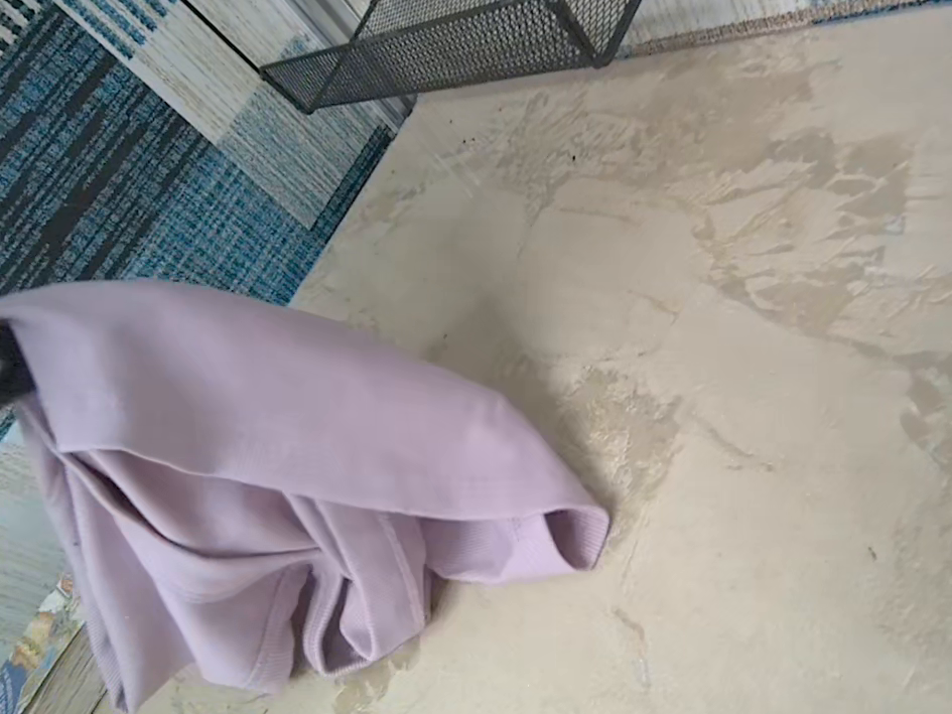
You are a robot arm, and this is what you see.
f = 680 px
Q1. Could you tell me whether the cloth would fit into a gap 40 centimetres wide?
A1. Yes.

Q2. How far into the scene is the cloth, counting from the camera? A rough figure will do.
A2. It's about 25 centimetres away.

